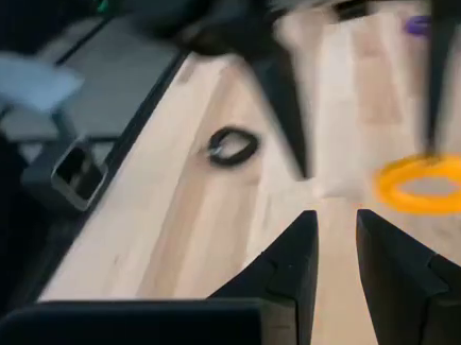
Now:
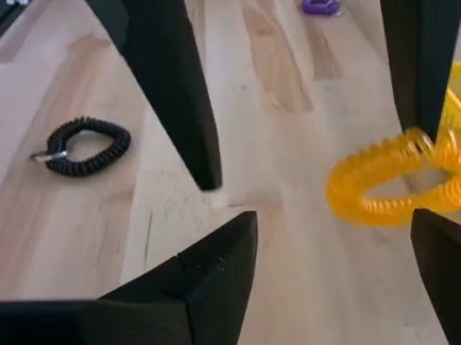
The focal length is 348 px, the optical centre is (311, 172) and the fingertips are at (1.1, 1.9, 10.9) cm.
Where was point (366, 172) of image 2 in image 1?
[392, 178]
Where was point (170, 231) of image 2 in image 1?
[281, 211]
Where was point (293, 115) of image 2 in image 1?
[384, 126]
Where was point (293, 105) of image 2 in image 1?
[385, 118]
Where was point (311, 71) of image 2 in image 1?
[406, 89]
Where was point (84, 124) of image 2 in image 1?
[232, 129]
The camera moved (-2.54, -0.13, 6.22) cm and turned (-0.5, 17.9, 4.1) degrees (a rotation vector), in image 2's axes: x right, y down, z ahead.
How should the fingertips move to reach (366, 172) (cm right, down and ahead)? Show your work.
Match in image 1: (392, 178)
Lens distortion: small
With the camera's turn undone = (392, 178) rotated by (0.5, -17.9, -4.1) degrees = (282, 173)
Shift in x = 282 - 366 = -84 px
Pixels from centre = 282 - 311 = -29 px
Depth = (focal length * move right - pixels from centre * move ahead) / shift = (348 * (-2.54) - (-29) * 6.22) / (-84) = (-883.92 - (-180.38)) / (-84) = -703.54 / (-84) = 8.4 cm
Right of the camera = (x - centre x) * depth / focal length = (366 - 311) * 8.4 / 348 = 1.3 cm
Down from the camera = (y - centre y) * depth / focal length = (172 - 172) * 8.4 / 348 = 0.0 cm
Offset = (right, down, depth) - fingertips = (1.3, 0.0, 8.4) - (1.1, 1.9, 10.9) = (0.2, -1.9, -2.5) cm
Would closing now pinch that exact spot? no
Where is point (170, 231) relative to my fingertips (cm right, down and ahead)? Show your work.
Match in image 1: (281, 211)
Lens distortion: small, but the parallax is too slight for a reliable depth
Estimated depth ≈ 19.6 cm
Right of the camera = (x - centre x) * depth / focal length = (170 - 311) * 19.6 / 348 = -7.9 cm
Down from the camera = (y - centre y) * depth / focal length = (231 - 172) * 19.6 / 348 = 3.3 cm
Offset = (right, down, depth) - fingertips = (-7.9, 3.3, 19.6) - (1.1, 1.9, 10.9) = (-9.0, 1.4, 8.7) cm
Would closing now pinch that exact spot? no
